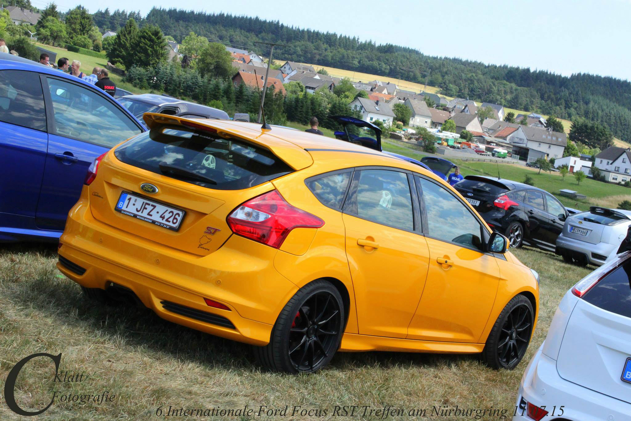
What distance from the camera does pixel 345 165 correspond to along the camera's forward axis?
3961 millimetres

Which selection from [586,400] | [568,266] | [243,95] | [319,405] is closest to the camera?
[586,400]

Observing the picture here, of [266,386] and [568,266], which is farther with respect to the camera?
[568,266]

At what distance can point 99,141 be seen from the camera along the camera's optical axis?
18.1 ft

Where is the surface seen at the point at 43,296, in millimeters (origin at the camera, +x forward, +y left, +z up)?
(4238, 1983, -624)

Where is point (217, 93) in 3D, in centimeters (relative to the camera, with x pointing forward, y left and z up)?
(6262, 1054, 1260)

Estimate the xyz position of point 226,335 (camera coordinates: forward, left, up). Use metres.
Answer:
(3.42, 0.52, -0.73)

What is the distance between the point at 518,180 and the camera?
64.8 metres

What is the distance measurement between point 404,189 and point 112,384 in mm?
2404

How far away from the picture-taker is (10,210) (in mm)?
4801

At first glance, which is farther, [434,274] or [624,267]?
[434,274]

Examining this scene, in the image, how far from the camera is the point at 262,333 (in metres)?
3.44

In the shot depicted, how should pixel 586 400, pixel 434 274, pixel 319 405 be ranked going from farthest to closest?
pixel 434 274 → pixel 319 405 → pixel 586 400

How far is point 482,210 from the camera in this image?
44.9 feet

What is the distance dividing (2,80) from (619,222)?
1350cm

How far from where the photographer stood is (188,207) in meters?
3.48

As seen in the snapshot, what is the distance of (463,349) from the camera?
4.82 m

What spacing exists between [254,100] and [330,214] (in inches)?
2217

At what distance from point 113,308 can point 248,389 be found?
1449 mm

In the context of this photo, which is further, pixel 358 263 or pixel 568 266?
pixel 568 266

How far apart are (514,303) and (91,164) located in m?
3.64

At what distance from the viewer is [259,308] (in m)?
3.39

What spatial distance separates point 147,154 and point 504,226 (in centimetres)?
1118
